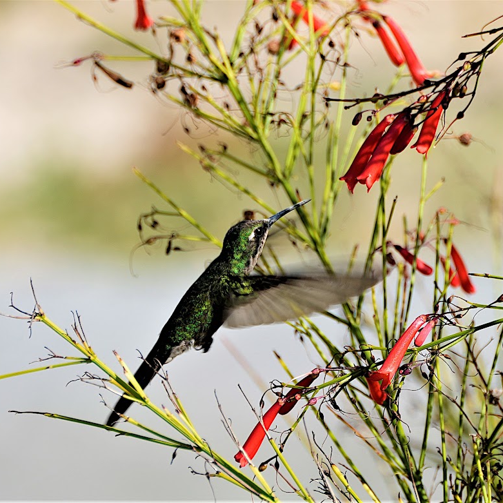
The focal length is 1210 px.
The real-world length of the red tubular flower at (393, 362) comes to approximately 3 centimetres.
From the camera's viewpoint, the farther of the red tubular flower at (393, 362) and the hovering hummingbird at (238, 299) is the hovering hummingbird.
The actual distance between the red tubular flower at (393, 362) and the hovering hummingbird at (238, 299) is close to 11 centimetres.
The actual length of the hovering hummingbird at (238, 299) is close to 11 centimetres.
